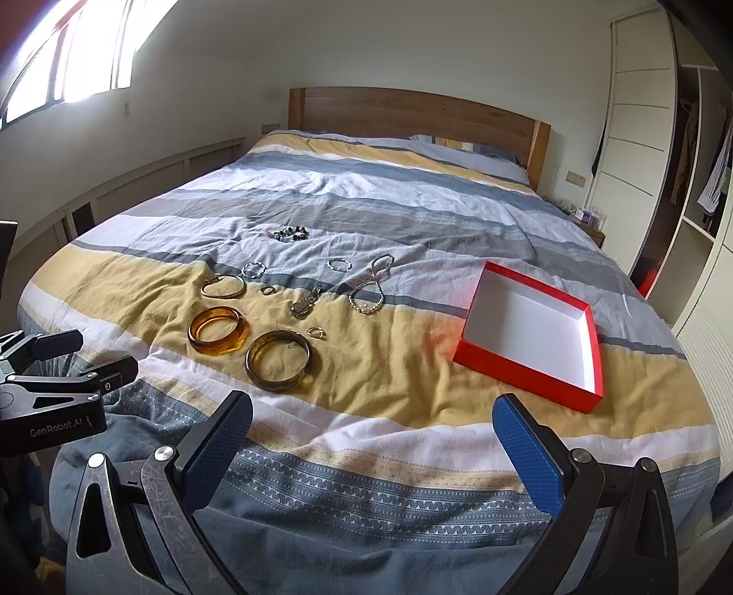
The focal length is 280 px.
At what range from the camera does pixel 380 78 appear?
1.439 m

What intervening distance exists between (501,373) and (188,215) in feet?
2.507

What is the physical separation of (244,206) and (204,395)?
0.582 meters

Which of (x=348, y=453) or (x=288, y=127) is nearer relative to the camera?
(x=348, y=453)

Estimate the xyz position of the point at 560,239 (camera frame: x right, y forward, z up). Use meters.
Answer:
(0.579, 0.719, 0.227)

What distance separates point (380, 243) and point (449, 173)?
1.004 meters

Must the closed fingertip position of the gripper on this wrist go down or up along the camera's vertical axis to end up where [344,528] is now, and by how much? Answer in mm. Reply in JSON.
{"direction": "down", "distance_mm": 131}

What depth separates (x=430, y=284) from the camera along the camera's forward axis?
0.445m

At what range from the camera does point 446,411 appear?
273mm

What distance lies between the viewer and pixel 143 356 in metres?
0.266

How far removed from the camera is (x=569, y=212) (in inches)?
62.20

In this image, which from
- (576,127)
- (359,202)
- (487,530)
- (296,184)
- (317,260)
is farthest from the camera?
(576,127)

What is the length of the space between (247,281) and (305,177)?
2.311 feet

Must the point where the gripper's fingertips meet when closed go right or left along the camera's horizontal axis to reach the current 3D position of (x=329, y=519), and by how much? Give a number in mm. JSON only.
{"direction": "left", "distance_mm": 35}

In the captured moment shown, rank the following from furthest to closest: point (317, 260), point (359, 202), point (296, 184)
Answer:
point (296, 184) > point (359, 202) > point (317, 260)

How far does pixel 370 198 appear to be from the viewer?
0.773 metres

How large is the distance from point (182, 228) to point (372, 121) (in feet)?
5.305

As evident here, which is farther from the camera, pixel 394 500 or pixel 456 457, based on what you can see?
pixel 456 457

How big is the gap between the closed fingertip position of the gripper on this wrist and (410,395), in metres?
0.158

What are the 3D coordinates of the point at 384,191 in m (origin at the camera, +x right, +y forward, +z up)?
(0.036, 0.850, 0.389)

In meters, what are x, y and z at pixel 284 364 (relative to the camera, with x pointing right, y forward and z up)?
(-0.094, 0.286, -0.055)

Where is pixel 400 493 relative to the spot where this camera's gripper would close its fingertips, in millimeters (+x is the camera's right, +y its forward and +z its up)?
(21, 65, -110)

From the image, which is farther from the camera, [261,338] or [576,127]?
[576,127]

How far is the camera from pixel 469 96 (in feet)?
4.611

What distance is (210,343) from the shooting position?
0.281 meters

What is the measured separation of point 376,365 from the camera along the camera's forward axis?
299 mm

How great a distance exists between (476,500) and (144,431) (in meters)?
0.305
